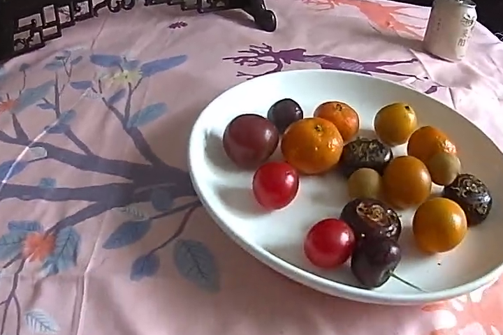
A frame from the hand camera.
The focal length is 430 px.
Which object is physically narrower, the red tomato @ (276, 181) or the drink can @ (454, 15)?
Answer: red tomato
Determine if the orange @ (311, 144) sits right or left of the drink can @ (454, 15) in the picture.
Answer: left
In the displayed image, does the white plate @ (485, 241) lie down or up relative to the orange @ (311, 144)?
Answer: down
Which direction on screen, down or up, brings the drink can @ (454, 15) to the orange @ (311, 144)?
Answer: down
